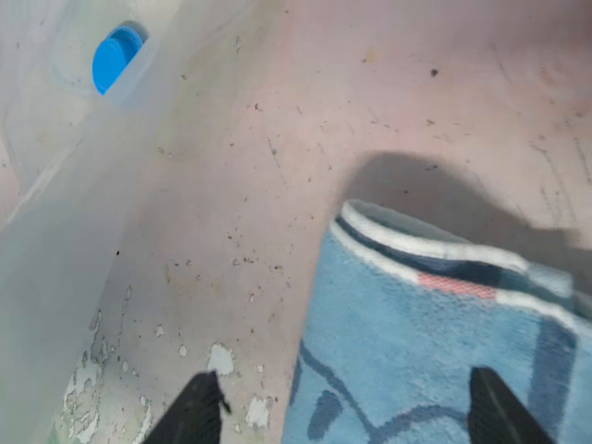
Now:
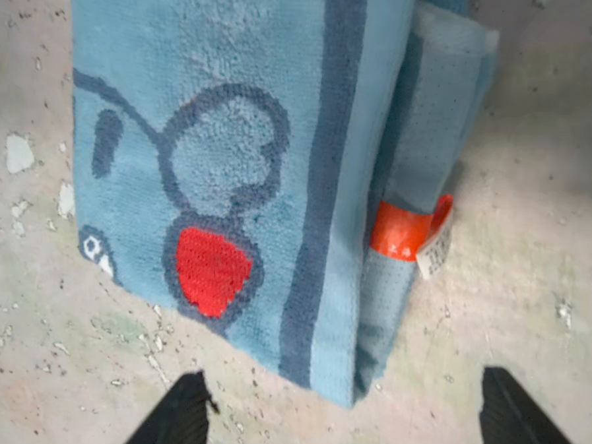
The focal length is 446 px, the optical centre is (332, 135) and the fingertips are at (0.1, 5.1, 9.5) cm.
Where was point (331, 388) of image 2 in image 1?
out of view
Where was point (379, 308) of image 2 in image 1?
out of view
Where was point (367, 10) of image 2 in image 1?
[570, 387]
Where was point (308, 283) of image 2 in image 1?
out of view
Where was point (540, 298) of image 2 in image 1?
out of view
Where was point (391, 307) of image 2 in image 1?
out of view
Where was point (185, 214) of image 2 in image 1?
out of view
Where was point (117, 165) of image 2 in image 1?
[330, 435]
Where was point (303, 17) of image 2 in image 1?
[510, 372]
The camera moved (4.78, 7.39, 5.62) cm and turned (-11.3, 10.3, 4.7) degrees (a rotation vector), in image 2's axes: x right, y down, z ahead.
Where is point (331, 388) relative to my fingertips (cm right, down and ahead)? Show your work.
Same point in image 1: out of view, so can't triangulate
Depth ≈ 13.3 cm
Right of the camera ≈ 0.0 cm
Down from the camera ≈ 7.0 cm
Offset = (right, down, depth) - fingertips = (0.0, 7.0, 13.3) - (0.1, 5.1, 9.5) = (-0.1, 1.9, 3.8) cm
Between the fingers? no
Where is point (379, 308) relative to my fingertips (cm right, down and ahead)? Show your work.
Same point in image 1: out of view, so can't triangulate
Depth ≈ 14.0 cm
Right of the camera ≈ 1.5 cm
Down from the camera ≈ 5.1 cm
Offset = (right, down, depth) - fingertips = (1.5, 5.1, 14.0) - (0.1, 5.1, 9.5) = (1.4, 0.0, 4.5) cm
Between the fingers? no
